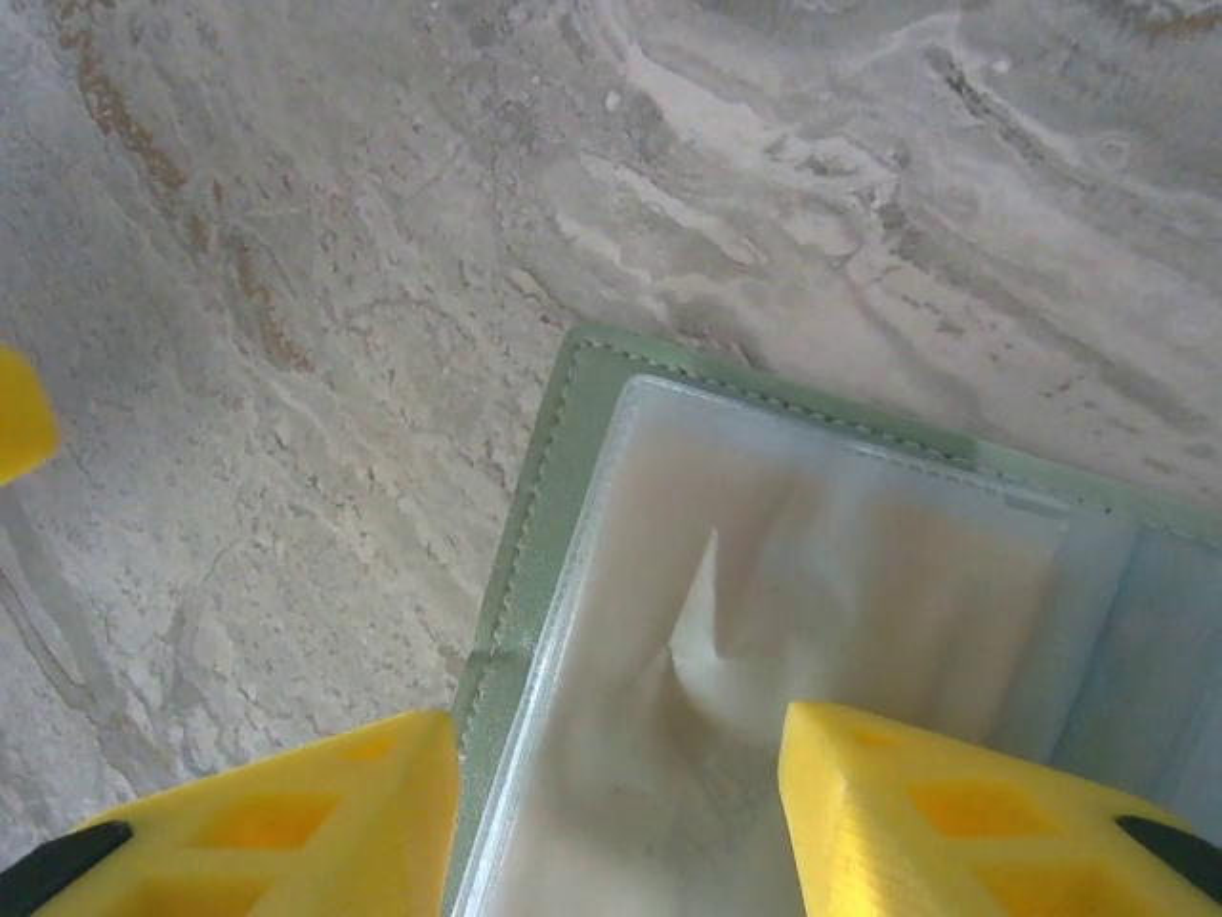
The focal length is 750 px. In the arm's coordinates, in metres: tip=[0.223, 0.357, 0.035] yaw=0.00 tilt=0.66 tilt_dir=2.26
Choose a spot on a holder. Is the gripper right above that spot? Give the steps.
Holder: pixel (520, 574)
Where the gripper would land: (673, 706)
Offset right in the picture ≈ -0.026 m
Offset up in the picture ≈ 0.019 m
Picture right, in the arm's axes = (cos(yaw), sin(yaw)) = (cos(0.00), sin(0.00)) = (1.000, 0.000)
Picture up, in the arm's axes = (-sin(yaw), cos(yaw)) = (0.000, 1.000)
Move = offset right × picture right + offset up × picture up = -0.026 × (1.000, 0.000) + 0.019 × (0.000, 1.000) = (-0.026, 0.019) m
Goal = tip + move = (0.223, 0.357) + (-0.026, 0.019) = (0.197, 0.376) m
Distance to move = √((-0.026)² + 0.019²) = 0.032 m
Lined up (within 0.02 m)? 0.032 ≥ 0.02, so no
